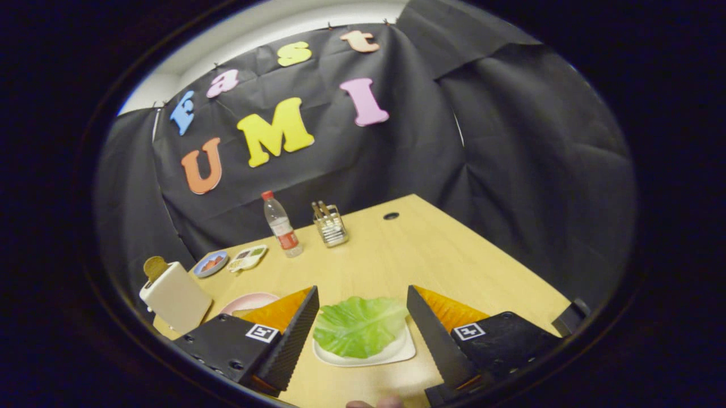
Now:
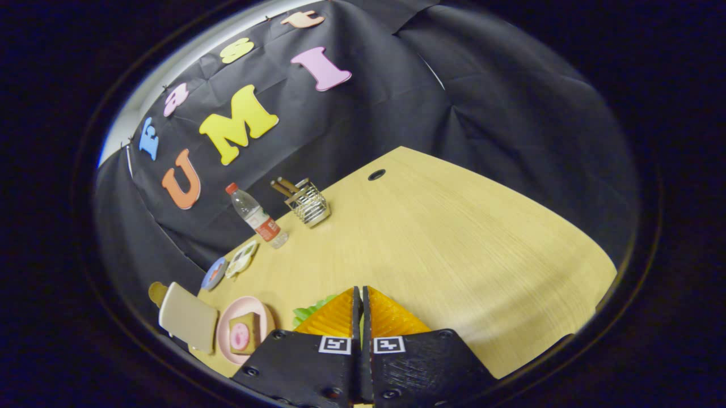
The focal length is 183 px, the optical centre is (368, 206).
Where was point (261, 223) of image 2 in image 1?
[285, 233]
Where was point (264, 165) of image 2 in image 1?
[288, 178]
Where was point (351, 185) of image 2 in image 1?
[367, 219]
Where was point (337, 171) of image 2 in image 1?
[353, 203]
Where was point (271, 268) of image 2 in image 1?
[282, 274]
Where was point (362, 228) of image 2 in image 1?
[376, 256]
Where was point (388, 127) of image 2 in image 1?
[406, 171]
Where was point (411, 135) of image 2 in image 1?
[424, 183]
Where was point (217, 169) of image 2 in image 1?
[242, 168]
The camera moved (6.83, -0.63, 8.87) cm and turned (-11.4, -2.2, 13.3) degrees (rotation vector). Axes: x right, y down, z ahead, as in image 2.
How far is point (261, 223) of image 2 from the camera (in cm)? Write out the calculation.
Same point in image 1: (285, 233)
Lens distortion: too large to triangulate
Estimated depth ≈ 42.6 cm
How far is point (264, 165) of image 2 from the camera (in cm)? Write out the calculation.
Same point in image 1: (288, 178)
Lens distortion: too large to triangulate
Estimated depth ≈ 69.4 cm
